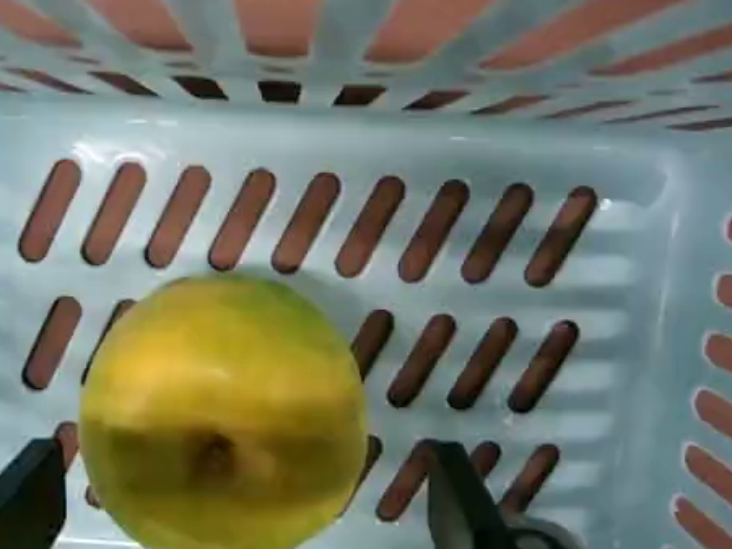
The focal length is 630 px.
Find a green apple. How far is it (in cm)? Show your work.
Pixel: (223, 421)
Edges: (80, 427), (364, 412)
Span in pixels = sqrt((364 - 80)^2 + (427 - 412)^2) = 284 px
Physical span ≈ 7.7 cm
Distance from the camera = focal length * physical span / span in pixels = 630 * 7.7 / 284 = 17.1 cm
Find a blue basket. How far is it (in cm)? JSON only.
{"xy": [672, 199], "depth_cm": 21.0}
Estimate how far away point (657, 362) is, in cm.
21.7
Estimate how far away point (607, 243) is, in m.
0.216
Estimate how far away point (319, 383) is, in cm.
16.5
